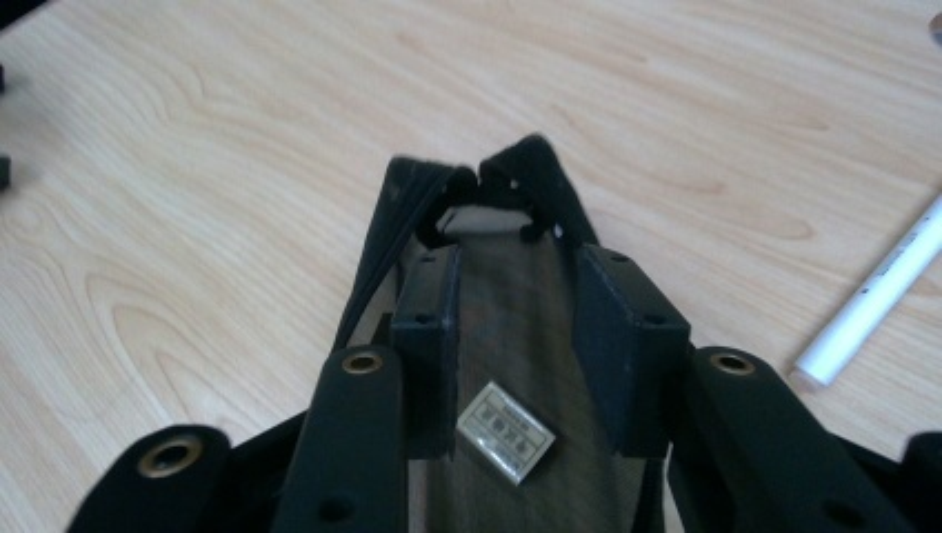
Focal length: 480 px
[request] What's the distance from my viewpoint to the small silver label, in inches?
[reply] 7.2 in
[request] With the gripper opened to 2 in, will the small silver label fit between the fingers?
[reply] yes
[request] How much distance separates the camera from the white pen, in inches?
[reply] 7.5 in
